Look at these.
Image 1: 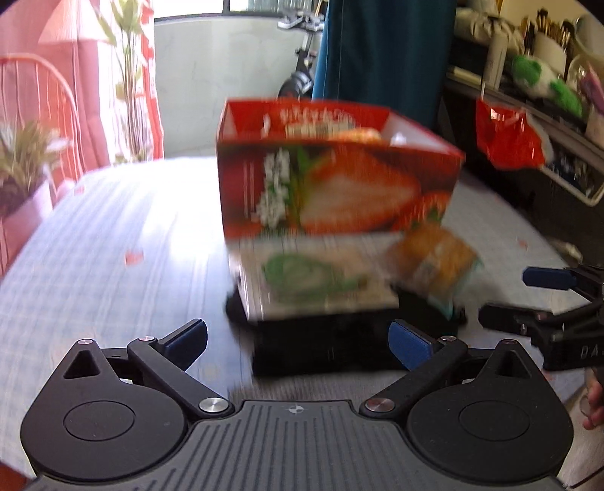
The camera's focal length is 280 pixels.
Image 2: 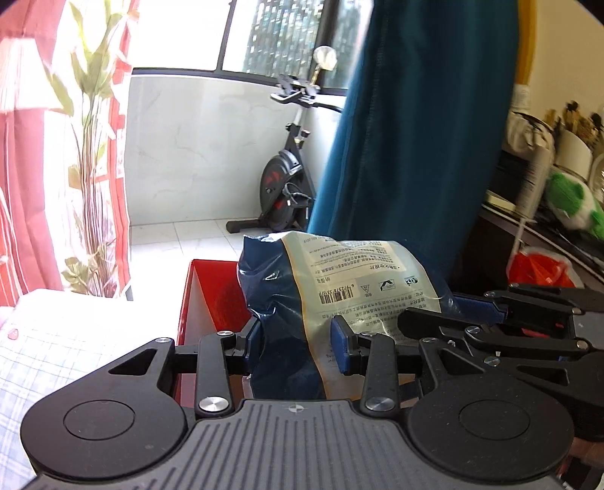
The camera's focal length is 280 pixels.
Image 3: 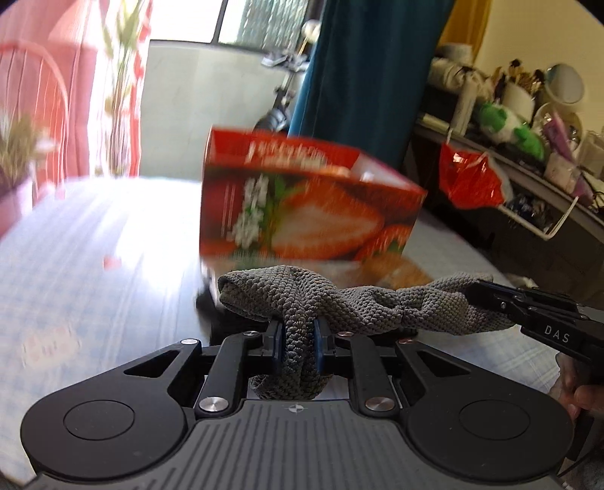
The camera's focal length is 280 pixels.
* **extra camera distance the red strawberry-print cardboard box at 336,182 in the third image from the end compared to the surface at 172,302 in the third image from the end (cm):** 4
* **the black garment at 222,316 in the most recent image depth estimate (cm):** 24
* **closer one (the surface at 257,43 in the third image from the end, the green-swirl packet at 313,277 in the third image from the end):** green-swirl packet at 313,277 in the third image from the end
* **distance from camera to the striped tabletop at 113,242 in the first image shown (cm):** 31
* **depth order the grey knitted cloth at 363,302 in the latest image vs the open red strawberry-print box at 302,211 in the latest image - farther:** open red strawberry-print box
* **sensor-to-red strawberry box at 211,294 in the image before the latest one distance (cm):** 32
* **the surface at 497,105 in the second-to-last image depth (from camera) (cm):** 31
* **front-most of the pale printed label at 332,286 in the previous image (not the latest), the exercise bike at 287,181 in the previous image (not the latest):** pale printed label
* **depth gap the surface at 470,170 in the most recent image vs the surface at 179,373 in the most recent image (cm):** 42
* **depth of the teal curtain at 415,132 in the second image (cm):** 36
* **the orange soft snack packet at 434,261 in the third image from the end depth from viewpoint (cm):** 28
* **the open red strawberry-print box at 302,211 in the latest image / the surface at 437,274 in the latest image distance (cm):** 27
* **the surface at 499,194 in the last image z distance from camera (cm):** 47
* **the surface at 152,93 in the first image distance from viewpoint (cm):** 78
